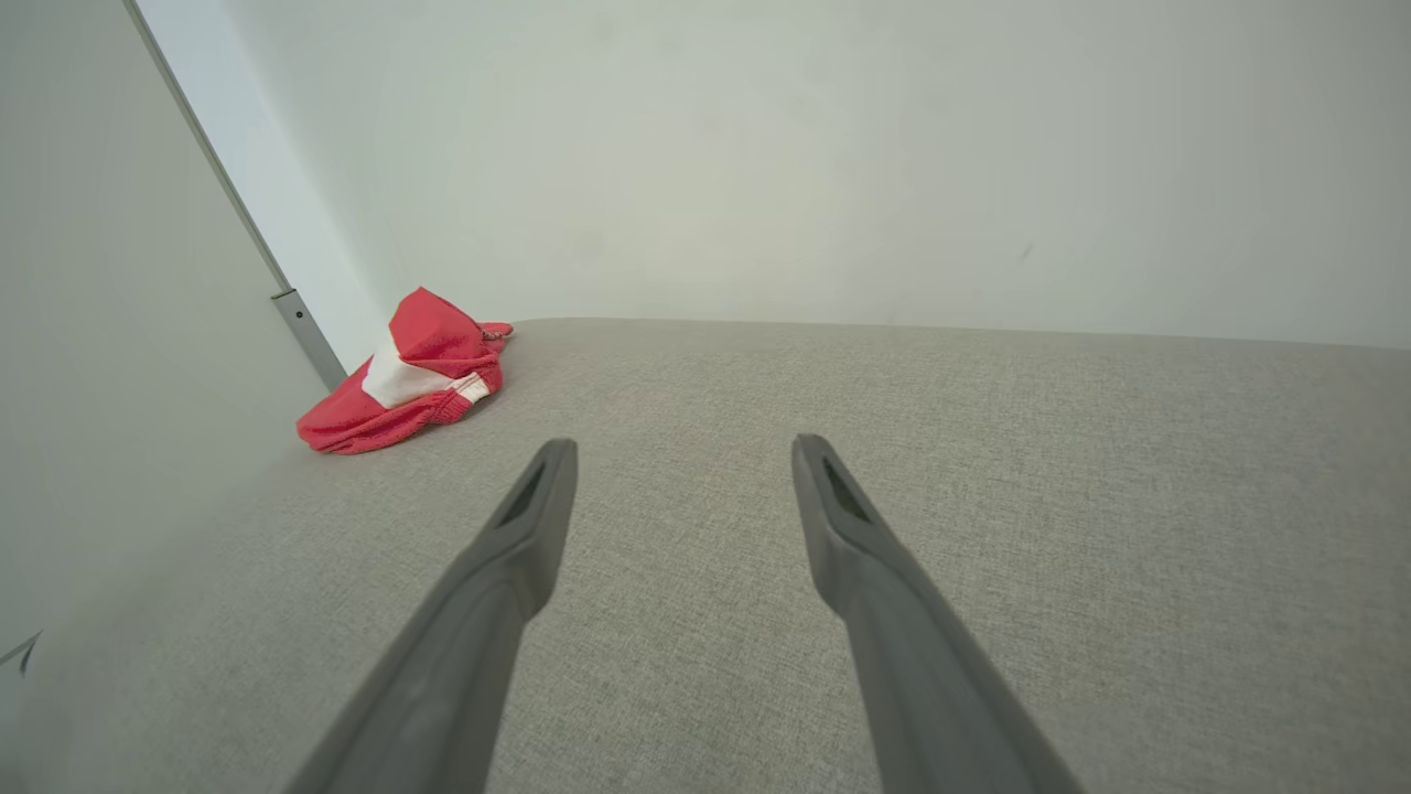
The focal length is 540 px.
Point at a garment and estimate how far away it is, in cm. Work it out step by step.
Pixel: (428, 373)
Edges: (356, 453), (472, 319)
Apparent size = √((472 - 356)² + (453 - 319)²) = 177 px
Actual size ≈ 12.9 cm
Depth = focal length × actual size / apparent size = 540 × 12.9 / 177 = 39.4 cm
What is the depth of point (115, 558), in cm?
85.2
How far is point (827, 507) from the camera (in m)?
0.090
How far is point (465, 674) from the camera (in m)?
0.064
